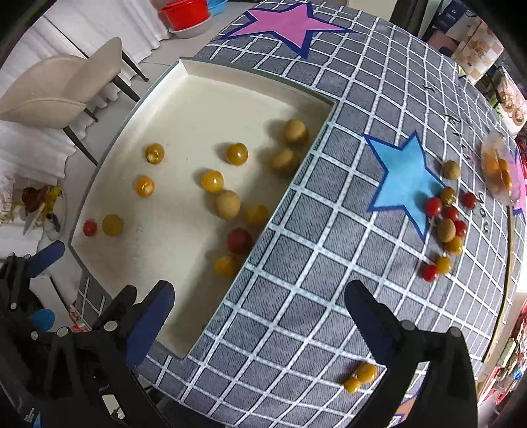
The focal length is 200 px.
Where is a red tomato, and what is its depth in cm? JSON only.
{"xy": [239, 240], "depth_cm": 16.9}
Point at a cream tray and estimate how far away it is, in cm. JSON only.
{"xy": [197, 82], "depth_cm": 21.2}
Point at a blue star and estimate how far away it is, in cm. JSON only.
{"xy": [403, 184], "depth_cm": 17.7}
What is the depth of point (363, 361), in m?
0.164
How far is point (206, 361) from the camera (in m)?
0.181
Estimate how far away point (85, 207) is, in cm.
18.6
